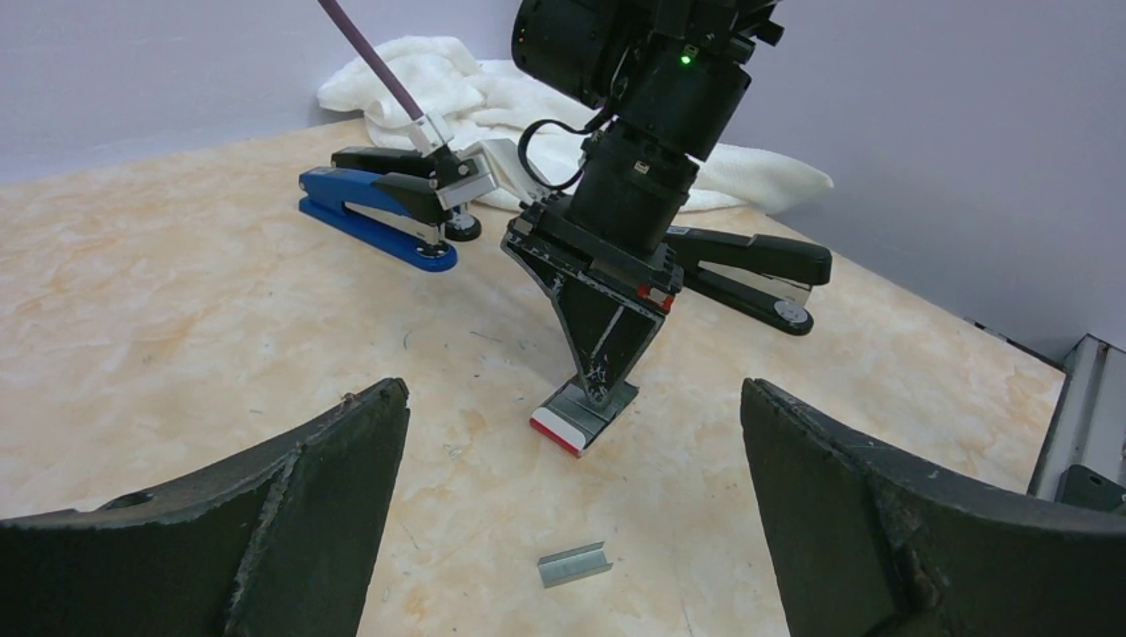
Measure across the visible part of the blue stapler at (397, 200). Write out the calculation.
True size ≈ 13.3 cm
Opposite edges: (330, 167), (475, 238)
Size in pixels = sqrt((475 - 330)^2 + (238 - 167)^2) = 161 px
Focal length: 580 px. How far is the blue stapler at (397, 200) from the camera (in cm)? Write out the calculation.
Distance = focal length * true size / size in pixels = 580 * 13.3 / 161 = 47.9 cm
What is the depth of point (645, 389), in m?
0.400
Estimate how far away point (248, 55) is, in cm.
57.1
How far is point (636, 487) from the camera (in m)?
0.337
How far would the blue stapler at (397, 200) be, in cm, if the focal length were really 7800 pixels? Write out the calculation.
Distance = focal length * true size / size in pixels = 7800 * 13.3 / 161 = 644.3 cm
